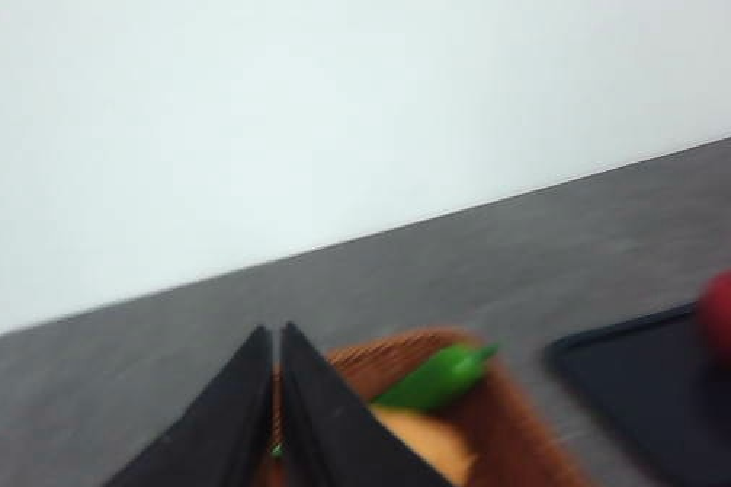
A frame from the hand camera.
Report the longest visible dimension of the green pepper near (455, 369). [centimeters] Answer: 7.5 cm
